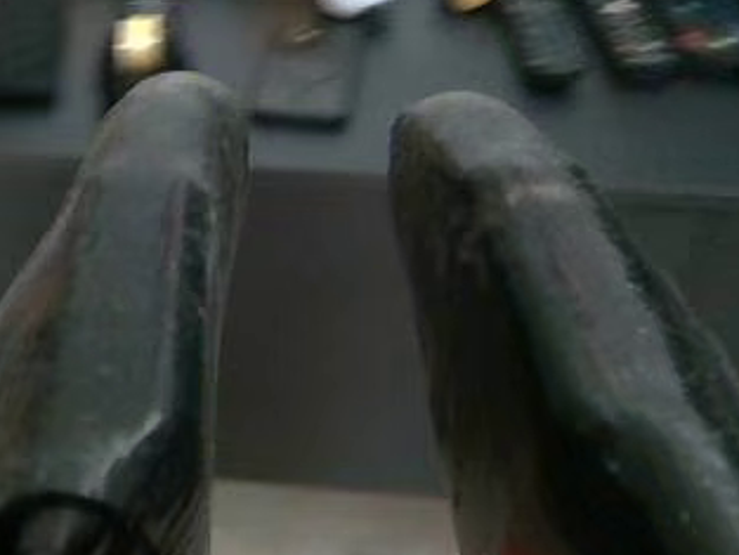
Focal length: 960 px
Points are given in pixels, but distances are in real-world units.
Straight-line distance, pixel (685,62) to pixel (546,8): 0.121 meters.
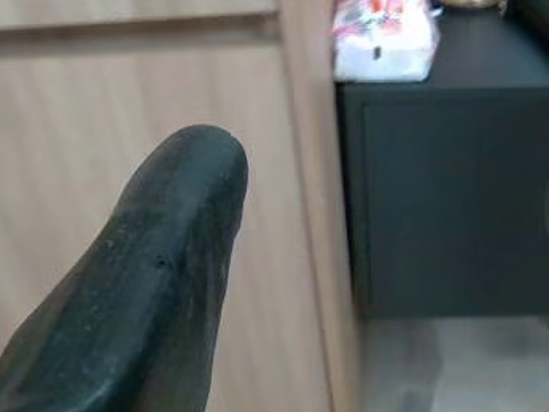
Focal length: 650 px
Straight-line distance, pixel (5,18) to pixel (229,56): 0.152 meters.
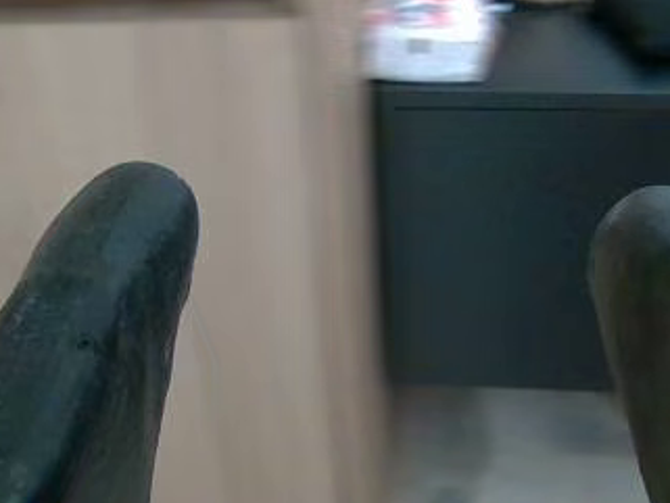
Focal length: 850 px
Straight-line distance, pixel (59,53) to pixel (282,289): 0.221 meters.
